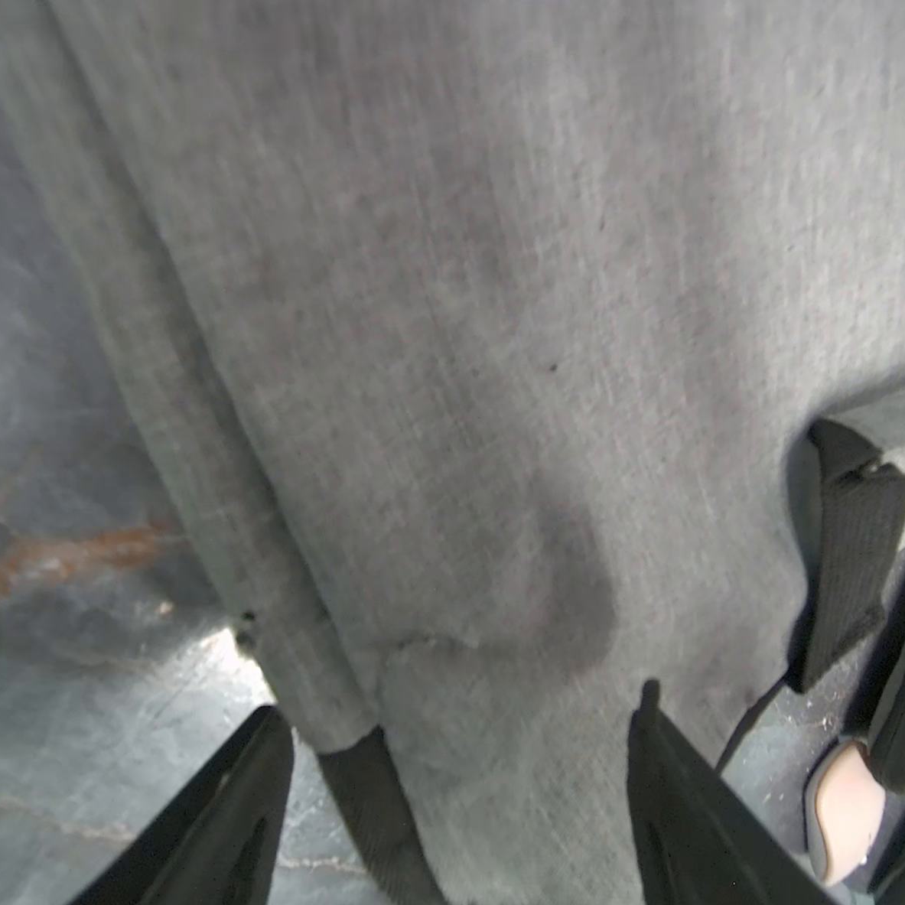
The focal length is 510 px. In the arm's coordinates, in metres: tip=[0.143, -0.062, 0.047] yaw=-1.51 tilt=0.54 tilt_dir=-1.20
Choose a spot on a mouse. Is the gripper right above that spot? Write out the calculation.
Mouse: pixel (846, 810)
Where the gripper would land: (374, 624)
Error right in the image ≈ 0.279 m
Error up in the image ≈ -0.206 m
Image right, in the arm's axes = (cos(yaw), sin(yaw)) = (cos(-1.51), sin(-1.51)) = (0.061, -0.998)
Image up, in the arm's axes = (-sin(yaw), cos(yaw)) = (0.998, 0.061)
Move = error right · image right + error up · image up = 0.279 · (0.061, -0.998) + (-0.206) · (0.998, 0.061) = (-0.189, -0.291) m
New position = tip + move = (0.143, -0.062) + (-0.189, -0.291) = (-0.046, -0.353) m
Distance to move = √((-0.189)² + (-0.291)²) = 0.347 m
Lined up (within 0.02 m)? 0.347 ≥ 0.02, so no
